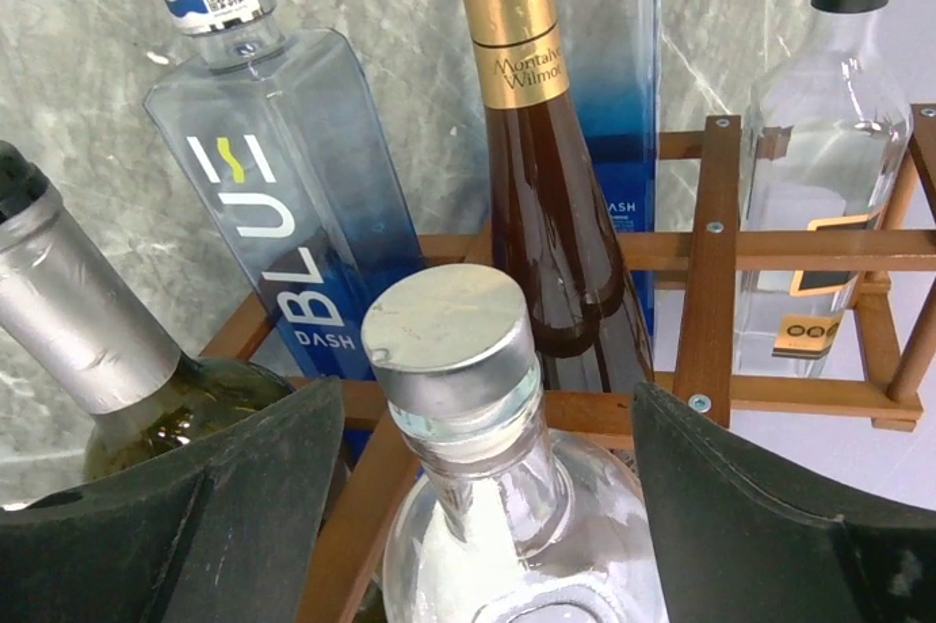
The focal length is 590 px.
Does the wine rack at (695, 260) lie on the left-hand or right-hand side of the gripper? I'd say right.
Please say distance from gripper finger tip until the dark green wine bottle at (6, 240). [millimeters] Looks like 112 millimeters.
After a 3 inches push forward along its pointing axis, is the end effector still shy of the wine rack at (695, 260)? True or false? true
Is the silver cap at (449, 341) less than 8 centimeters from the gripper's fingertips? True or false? true
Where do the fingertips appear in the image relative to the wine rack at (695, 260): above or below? The fingertips appear below the wine rack at (695, 260) in the image.
